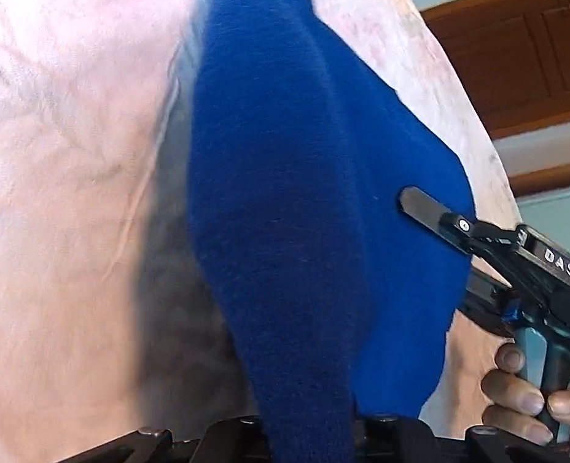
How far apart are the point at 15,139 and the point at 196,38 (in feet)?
0.30

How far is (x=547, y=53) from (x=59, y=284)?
254.3cm

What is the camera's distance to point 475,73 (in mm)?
2228

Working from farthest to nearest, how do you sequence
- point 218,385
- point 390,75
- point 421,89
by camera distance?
point 421,89 > point 390,75 > point 218,385

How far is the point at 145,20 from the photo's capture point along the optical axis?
0.530ft

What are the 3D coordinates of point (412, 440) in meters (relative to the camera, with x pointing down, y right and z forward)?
(0.042, 0.026, 0.083)

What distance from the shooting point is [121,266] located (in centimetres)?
13.5

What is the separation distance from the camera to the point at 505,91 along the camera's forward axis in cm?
225.5

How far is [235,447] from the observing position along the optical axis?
0.09m

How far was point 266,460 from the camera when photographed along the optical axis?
9.1 cm

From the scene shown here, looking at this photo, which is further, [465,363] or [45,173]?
[465,363]

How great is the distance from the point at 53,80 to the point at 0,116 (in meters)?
0.02

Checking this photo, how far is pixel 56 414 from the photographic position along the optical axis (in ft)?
0.35

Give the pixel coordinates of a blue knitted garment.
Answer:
[311,174]

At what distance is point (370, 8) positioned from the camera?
14.58 inches

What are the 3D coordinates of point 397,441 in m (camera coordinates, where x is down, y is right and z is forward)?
(0.043, 0.023, 0.085)

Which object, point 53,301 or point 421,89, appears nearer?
point 53,301

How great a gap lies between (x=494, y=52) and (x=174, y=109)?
2415mm
